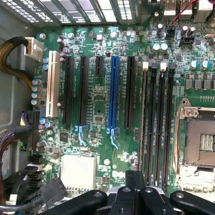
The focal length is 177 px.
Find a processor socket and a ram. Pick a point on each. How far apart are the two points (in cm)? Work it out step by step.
Processor socket: pixel (207, 139), depth ≈ 21.1 cm
Ram: pixel (144, 126), depth ≈ 22.2 cm
Offset across the image ≈ 7.6 cm
Depth offset = 22.2 − 21.1 = 1.1 cm
Total distance = √(offset across the image² + depth offset²) = √(7.6² + 1.1²) = 7.7 cm
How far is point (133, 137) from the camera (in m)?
0.226
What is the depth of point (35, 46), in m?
0.223
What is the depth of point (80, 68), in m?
0.236
